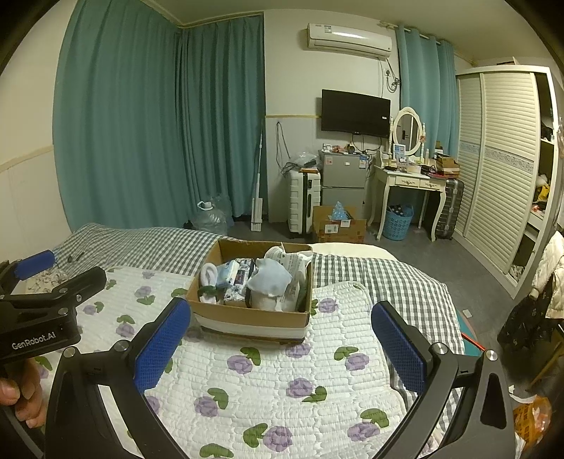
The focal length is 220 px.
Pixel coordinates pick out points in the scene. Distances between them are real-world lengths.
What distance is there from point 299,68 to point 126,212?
203.6 centimetres

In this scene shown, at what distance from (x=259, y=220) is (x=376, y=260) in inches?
70.77

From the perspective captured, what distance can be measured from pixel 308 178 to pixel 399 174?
853 mm

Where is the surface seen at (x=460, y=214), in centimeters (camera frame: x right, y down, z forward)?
(207.8, -25.8, 188.8)

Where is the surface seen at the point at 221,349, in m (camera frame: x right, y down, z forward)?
(-0.120, 0.221, 0.375)

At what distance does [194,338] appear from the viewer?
15.12 inches

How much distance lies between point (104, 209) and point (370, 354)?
1.537 metres

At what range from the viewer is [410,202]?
7.031ft

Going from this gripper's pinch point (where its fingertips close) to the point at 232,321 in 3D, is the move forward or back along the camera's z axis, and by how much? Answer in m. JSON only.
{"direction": "forward", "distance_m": 0.229}

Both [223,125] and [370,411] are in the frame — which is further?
[223,125]

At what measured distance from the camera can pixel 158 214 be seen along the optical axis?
1.709 meters

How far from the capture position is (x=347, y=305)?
455mm

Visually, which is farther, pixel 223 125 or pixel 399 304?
pixel 223 125

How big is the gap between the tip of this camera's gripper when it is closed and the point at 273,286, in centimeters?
25.3

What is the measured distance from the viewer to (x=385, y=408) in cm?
24.1

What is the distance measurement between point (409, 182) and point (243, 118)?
5.811 feet

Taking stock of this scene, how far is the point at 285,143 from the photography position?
207.1 cm

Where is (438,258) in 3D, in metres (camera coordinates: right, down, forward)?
(1.526, 0.210, 1.711)

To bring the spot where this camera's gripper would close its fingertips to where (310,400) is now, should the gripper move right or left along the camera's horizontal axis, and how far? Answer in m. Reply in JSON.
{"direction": "right", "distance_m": 0.046}

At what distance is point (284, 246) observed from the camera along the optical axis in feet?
1.582

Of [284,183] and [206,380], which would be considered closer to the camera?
[206,380]

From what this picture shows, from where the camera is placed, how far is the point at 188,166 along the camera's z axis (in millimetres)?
2149

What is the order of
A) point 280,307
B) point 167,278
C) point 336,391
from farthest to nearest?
point 167,278 > point 280,307 > point 336,391

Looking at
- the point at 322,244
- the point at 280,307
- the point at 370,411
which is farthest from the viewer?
the point at 322,244

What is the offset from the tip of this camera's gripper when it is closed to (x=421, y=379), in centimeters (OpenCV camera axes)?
(5.3, 1.8, -7.2)

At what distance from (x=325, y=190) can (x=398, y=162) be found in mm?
840

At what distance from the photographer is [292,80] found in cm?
176.3
